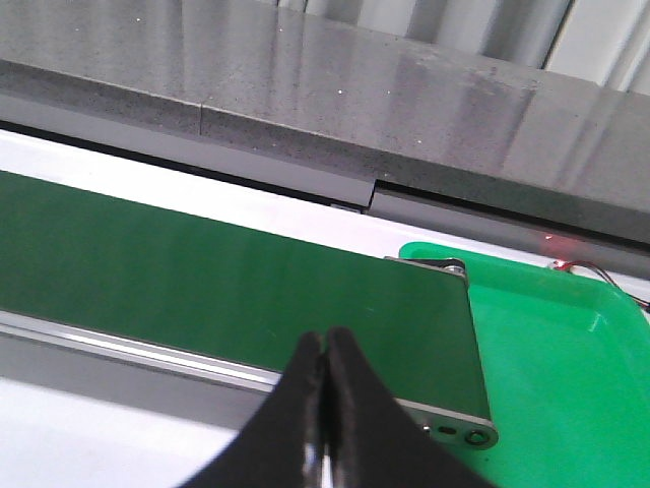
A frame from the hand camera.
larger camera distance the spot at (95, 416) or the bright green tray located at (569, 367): the bright green tray located at (569, 367)
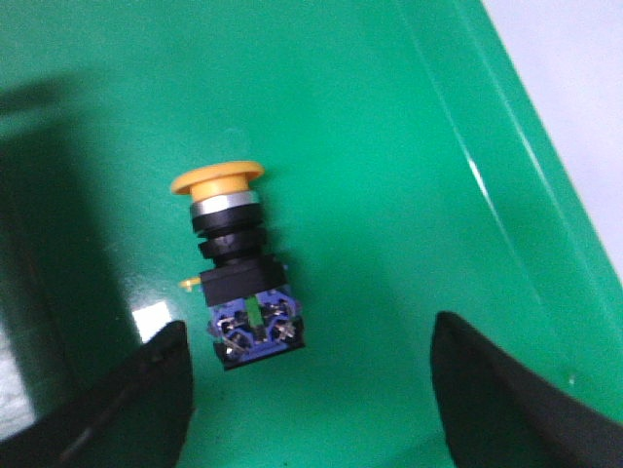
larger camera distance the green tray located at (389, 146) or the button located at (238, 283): the green tray
